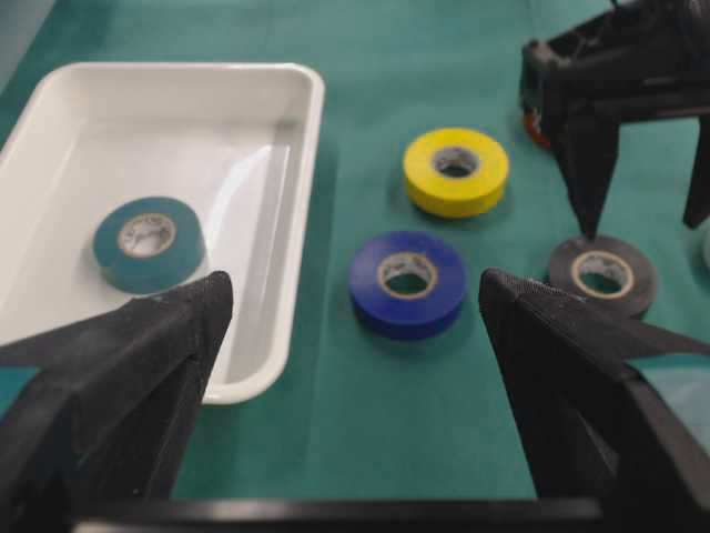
Input: How far away from the viewer does the blue tape at (408, 281) sit (millimeters)? Answer in a sentence.
Output: Looking through the camera, the blue tape at (408, 281) is about 463 mm away.
Input: For the surface at (100, 348) and the case at (298, 222), which is farther from the camera? Answer in a sentence.
Output: Between the surface at (100, 348) and the case at (298, 222), the greater distance from the camera belongs to the case at (298, 222).
Input: Estimate the distance from the camera to the surface at (631, 354). [millimeters] Answer in a sentence.
Output: Seen from the camera, the surface at (631, 354) lies at a depth of 104 mm.
Input: what is distance between the blue tape at (408, 281) and the surface at (173, 481)
[millimeters] Answer in a sentence.
Output: The straight-line distance between the blue tape at (408, 281) and the surface at (173, 481) is 341 mm.
Input: What's the spatial distance between the surface at (631, 354) and the case at (298, 222) (millimeters)? Answer in a sentence.
Output: The surface at (631, 354) and the case at (298, 222) sit about 356 mm from each other.
Input: how far is the surface at (145, 46) from the surface at (62, 264) in real life
[millimeters] Answer in a sentence.
Output: The 3D distance between the surface at (62, 264) and the surface at (145, 46) comes to 257 mm.
Input: I'd like the distance from the camera to the surface at (145, 46). [millimeters] Answer in a sentence.
Output: Relative to the camera, the surface at (145, 46) sits at a depth of 646 mm.
